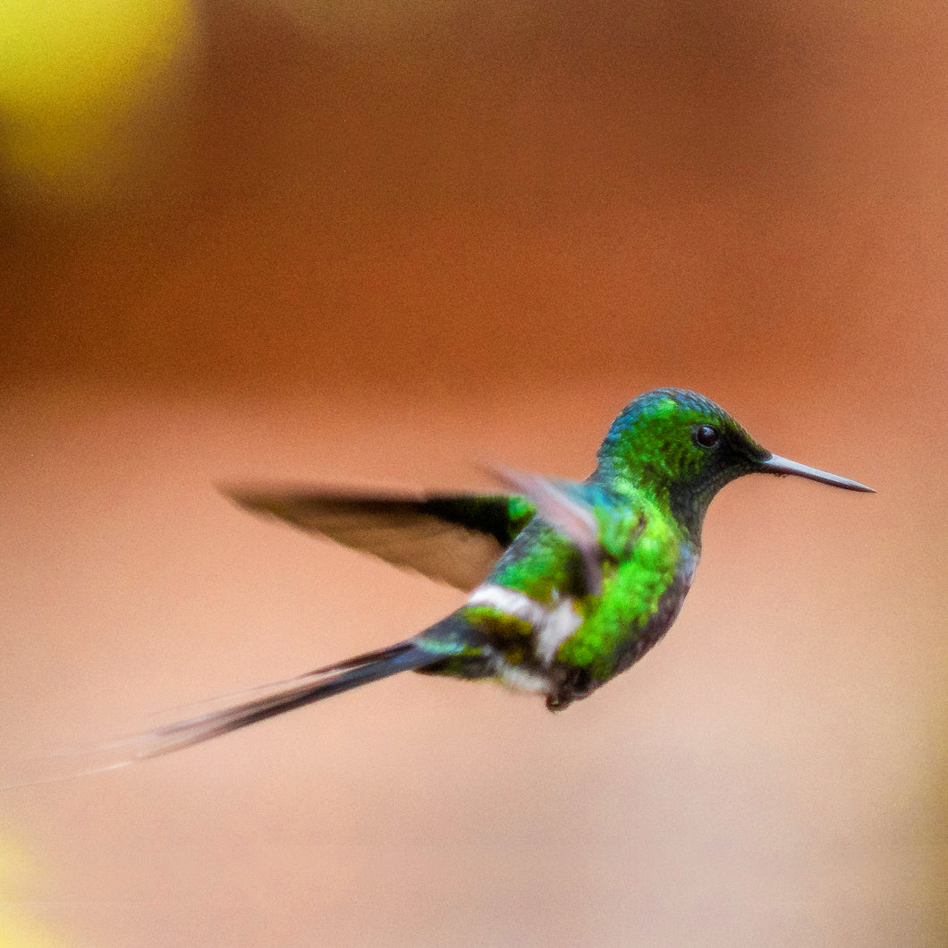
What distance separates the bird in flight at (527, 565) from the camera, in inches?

Somewhere near 6.0 in.

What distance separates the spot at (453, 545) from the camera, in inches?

Somewhere near 6.9 in.

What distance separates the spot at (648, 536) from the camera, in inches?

Somewhere near 5.8 in.

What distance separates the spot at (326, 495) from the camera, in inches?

Somewhere near 5.7 in.

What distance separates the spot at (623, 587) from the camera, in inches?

Somewhere near 5.8 in.

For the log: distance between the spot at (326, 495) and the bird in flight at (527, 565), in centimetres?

Roughly 2.4 cm.

